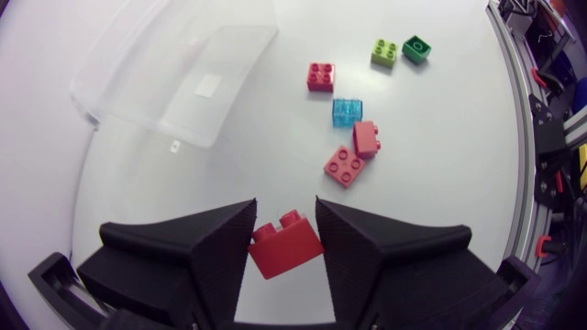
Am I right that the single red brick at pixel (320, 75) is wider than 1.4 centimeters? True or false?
true

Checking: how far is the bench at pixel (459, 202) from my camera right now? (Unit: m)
0.170 meters

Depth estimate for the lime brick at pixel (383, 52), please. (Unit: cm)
22.5 centimeters

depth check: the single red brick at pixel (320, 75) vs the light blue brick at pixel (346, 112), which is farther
the single red brick

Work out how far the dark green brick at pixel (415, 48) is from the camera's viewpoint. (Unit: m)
0.216 meters

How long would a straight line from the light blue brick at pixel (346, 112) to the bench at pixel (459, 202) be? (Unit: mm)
173 millimeters

